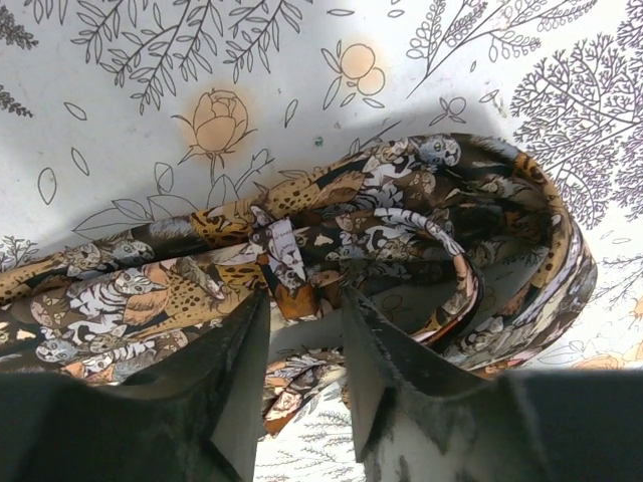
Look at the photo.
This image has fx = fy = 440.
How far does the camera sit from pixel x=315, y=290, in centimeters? ~15 cm
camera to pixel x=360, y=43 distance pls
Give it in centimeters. ~12 cm
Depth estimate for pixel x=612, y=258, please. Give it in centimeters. ~19 cm
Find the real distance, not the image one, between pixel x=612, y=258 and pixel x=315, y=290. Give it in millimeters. ~139 mm
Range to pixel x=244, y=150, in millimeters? ~135 mm
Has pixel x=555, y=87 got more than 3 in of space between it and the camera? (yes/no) Yes
